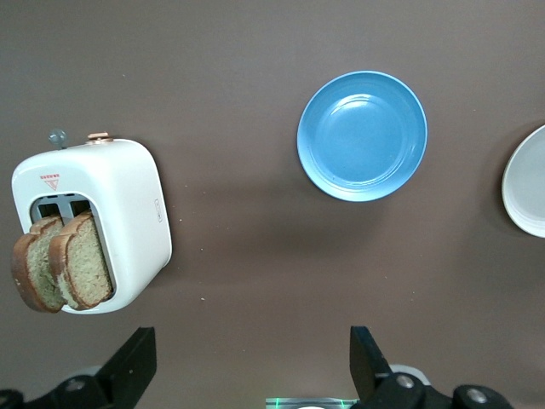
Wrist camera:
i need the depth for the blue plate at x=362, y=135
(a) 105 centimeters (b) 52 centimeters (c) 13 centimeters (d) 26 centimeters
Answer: (b) 52 centimeters
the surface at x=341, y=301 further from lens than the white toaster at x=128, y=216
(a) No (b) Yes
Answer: (b) Yes
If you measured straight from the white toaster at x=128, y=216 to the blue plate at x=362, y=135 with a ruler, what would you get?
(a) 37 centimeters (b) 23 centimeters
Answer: (a) 37 centimeters
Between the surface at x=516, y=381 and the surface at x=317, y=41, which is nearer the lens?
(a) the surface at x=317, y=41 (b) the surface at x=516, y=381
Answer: (a) the surface at x=317, y=41
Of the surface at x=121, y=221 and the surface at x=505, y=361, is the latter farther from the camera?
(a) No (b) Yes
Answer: (b) Yes
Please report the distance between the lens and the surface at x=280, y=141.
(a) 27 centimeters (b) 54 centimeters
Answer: (b) 54 centimeters
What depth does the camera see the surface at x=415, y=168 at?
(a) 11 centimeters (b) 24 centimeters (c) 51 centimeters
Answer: (c) 51 centimeters
